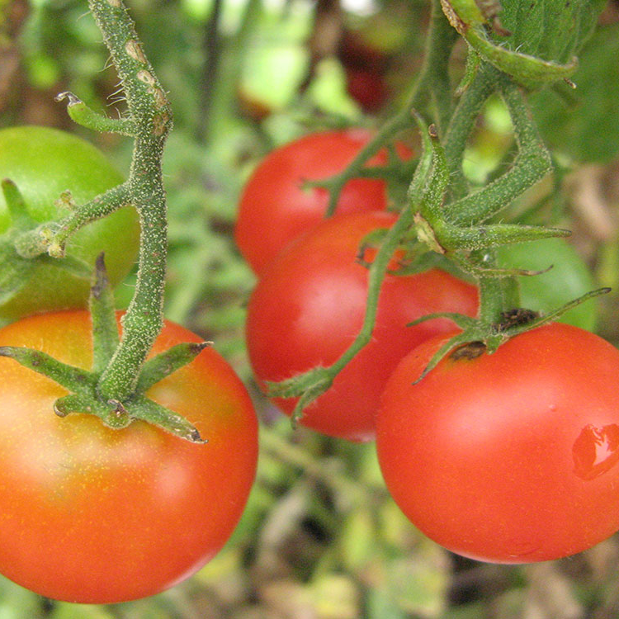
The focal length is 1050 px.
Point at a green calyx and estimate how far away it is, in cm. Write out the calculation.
Location: (101, 357)
Edges: (2, 346), (205, 441)
Apparent span = sqrt((205 - 2)**2 + (441 - 346)**2) = 224 px
Physical span ~ 4.0 cm
Distance = focal length * physical span / apparent span = 1050 * 4.0 / 224 = 18.8 cm
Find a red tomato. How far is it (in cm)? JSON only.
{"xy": [86, 469], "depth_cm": 18.5}
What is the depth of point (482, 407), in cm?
18.2
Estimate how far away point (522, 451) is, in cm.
18.0
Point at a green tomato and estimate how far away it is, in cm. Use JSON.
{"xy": [40, 186], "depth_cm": 21.0}
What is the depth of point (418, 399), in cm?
18.8
